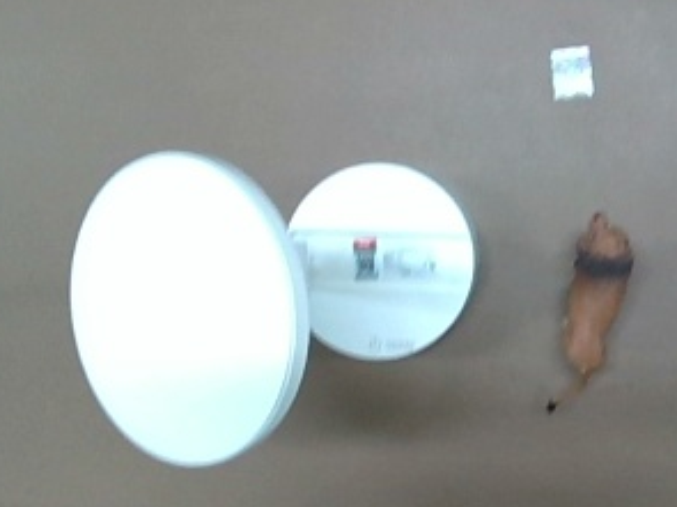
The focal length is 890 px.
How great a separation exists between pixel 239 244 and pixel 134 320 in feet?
0.20

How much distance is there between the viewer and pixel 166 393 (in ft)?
1.16

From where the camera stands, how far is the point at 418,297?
0.54 meters

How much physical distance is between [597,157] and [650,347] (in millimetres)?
123

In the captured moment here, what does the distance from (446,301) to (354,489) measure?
14.1cm

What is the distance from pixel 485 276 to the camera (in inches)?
21.90

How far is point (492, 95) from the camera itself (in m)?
0.55

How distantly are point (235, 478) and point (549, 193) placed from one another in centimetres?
27.4

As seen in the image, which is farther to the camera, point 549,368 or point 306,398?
point 306,398

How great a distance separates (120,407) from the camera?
370 millimetres

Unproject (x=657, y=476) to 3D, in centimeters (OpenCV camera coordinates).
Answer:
(19.8, 13.9, 53.7)

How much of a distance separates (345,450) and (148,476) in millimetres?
133

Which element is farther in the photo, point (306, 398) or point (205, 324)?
point (306, 398)

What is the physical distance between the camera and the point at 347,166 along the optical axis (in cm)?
57.4

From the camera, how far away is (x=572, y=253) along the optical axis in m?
0.54

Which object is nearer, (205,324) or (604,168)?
(205,324)

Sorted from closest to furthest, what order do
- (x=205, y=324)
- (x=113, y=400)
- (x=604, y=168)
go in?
1. (x=205, y=324)
2. (x=113, y=400)
3. (x=604, y=168)

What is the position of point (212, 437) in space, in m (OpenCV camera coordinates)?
(-0.045, 0.067, 0.342)

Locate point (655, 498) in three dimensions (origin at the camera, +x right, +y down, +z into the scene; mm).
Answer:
(197, 154, 538)

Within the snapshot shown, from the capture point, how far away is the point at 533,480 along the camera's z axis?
1.824ft

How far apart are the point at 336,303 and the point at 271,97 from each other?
14.1 cm

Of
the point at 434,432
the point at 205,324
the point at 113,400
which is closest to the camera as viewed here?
the point at 205,324

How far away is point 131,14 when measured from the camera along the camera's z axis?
60.2 cm
